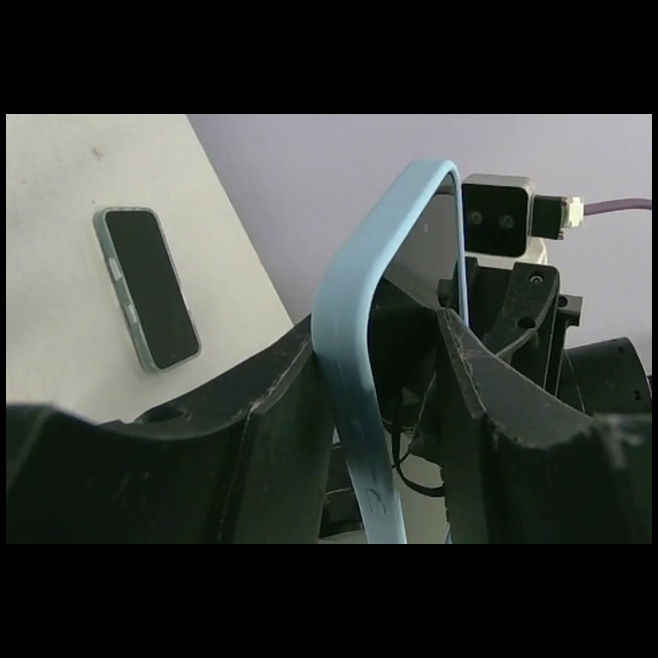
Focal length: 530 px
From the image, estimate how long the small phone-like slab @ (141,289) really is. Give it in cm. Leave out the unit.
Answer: 15.0
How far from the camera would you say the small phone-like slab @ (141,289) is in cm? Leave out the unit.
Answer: 46.2
